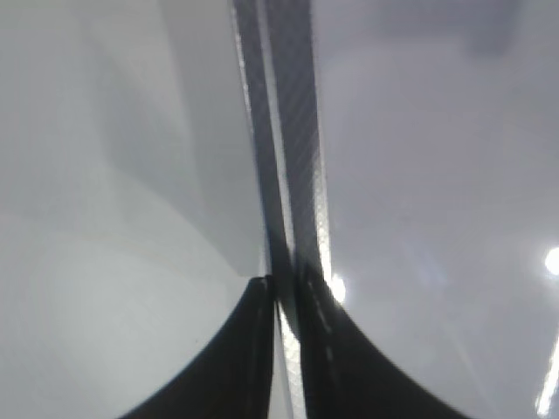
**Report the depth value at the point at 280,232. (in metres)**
The camera is 0.124 metres from the point at 280,232.

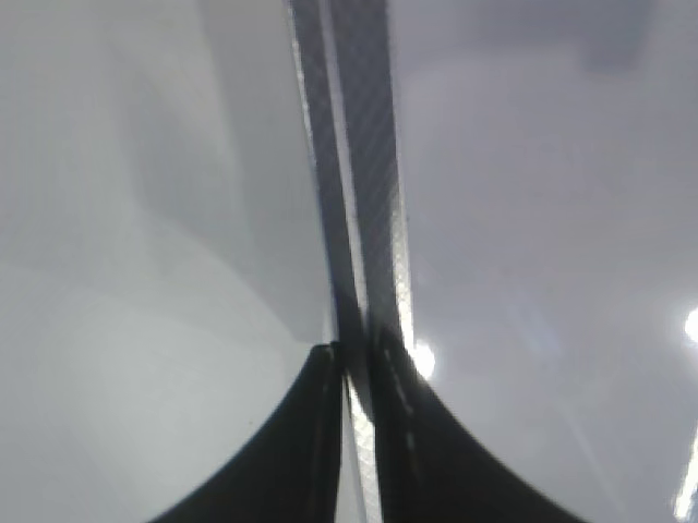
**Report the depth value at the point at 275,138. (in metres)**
The camera is 0.108 metres from the point at 275,138.

